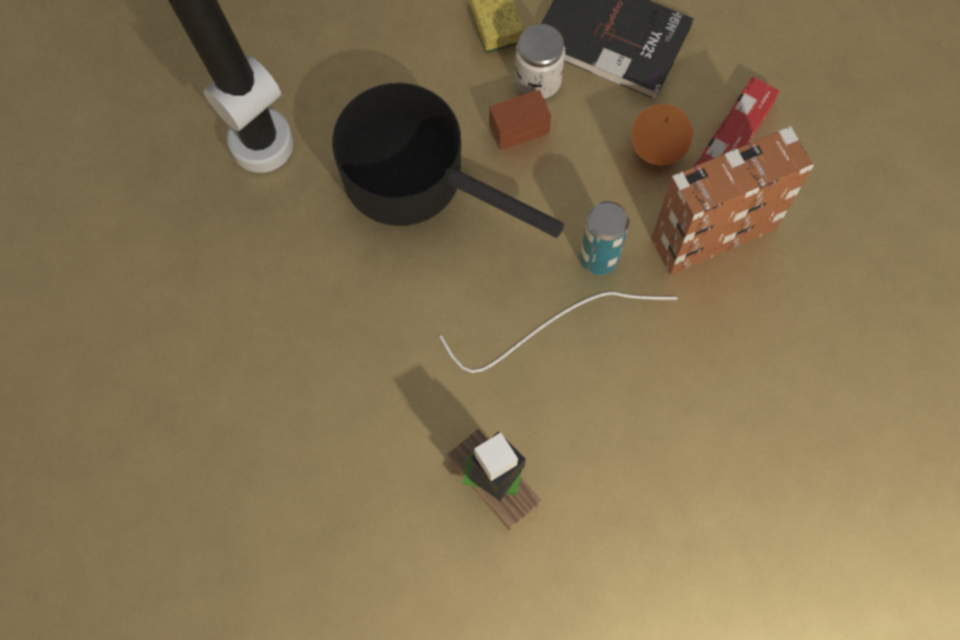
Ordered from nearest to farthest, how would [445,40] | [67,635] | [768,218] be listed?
[67,635] < [768,218] < [445,40]

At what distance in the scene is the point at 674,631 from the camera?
1.522 metres

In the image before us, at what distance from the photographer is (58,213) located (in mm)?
1700

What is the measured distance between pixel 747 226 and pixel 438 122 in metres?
0.443

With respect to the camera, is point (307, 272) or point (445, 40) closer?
point (307, 272)

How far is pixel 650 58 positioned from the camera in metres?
1.749

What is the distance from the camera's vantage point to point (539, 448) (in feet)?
5.232

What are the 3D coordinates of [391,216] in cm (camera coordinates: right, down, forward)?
(-11.8, -13.9, 166.0)

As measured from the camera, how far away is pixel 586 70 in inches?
69.50

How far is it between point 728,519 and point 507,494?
0.282 m

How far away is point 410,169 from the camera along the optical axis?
5.625 ft

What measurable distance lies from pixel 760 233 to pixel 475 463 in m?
0.528

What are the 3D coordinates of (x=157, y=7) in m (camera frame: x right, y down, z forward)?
(-0.468, -0.454, 1.801)

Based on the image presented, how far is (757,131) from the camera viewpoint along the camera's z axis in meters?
1.735

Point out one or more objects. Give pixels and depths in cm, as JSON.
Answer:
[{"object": "box", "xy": [729, 199], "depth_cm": 148.1}, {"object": "book", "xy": [621, 39], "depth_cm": 175.9}]

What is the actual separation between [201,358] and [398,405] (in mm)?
269

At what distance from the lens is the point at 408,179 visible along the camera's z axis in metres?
1.710

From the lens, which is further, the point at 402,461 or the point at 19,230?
the point at 19,230
